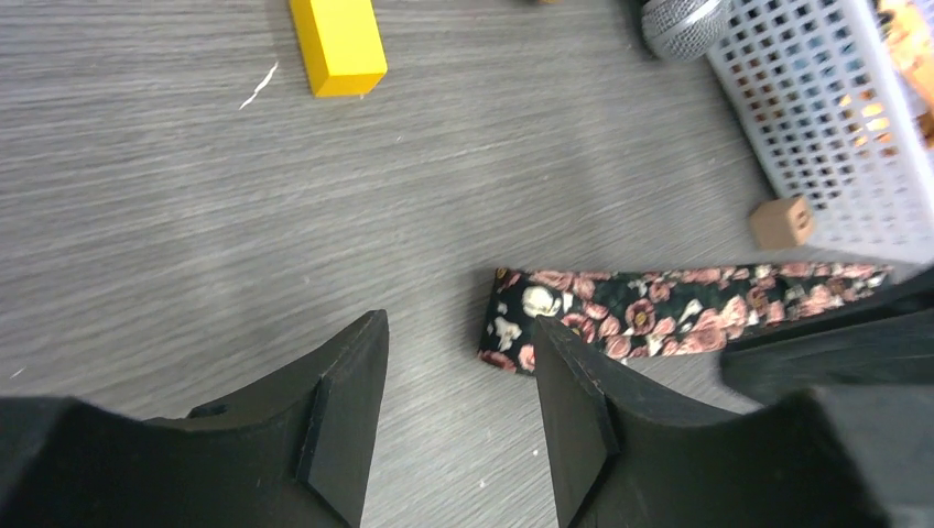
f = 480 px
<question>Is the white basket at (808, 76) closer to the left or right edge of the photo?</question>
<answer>Right.</answer>
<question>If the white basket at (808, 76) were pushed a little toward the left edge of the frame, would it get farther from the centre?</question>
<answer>No.</answer>
